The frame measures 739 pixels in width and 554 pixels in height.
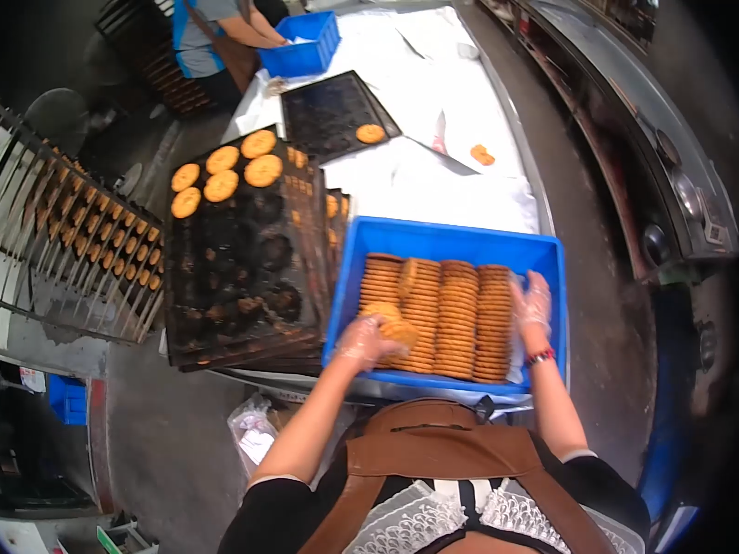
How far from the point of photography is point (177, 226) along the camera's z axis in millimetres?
660

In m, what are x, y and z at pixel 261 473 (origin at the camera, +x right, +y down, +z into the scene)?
(-0.153, 0.303, 0.333)

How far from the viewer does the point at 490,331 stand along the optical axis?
650 mm

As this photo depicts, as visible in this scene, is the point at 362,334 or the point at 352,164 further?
the point at 352,164

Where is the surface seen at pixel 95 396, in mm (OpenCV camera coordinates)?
(-2336, 1106, 1428)

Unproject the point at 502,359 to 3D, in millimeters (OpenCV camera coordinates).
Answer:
(338, 207, 642)

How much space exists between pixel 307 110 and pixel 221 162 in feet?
2.001

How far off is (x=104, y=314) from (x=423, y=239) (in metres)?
1.665

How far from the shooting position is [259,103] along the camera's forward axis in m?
1.119

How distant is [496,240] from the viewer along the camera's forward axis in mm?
634

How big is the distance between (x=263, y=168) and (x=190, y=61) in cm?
100.7

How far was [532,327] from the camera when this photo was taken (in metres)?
0.471

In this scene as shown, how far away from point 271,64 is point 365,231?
47.81 inches

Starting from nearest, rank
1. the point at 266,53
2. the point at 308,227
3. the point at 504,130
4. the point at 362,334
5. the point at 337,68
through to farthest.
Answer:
the point at 362,334 → the point at 308,227 → the point at 504,130 → the point at 266,53 → the point at 337,68

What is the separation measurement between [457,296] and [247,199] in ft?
1.915

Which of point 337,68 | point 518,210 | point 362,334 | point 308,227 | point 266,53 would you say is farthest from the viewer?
point 337,68

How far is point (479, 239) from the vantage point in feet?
2.079

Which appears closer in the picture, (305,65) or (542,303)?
(542,303)

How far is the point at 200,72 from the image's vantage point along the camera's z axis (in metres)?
0.958

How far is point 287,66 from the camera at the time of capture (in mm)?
1157

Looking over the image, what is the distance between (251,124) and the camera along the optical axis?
102.6 cm

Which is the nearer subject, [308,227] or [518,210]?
[308,227]

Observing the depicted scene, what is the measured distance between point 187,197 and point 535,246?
948mm
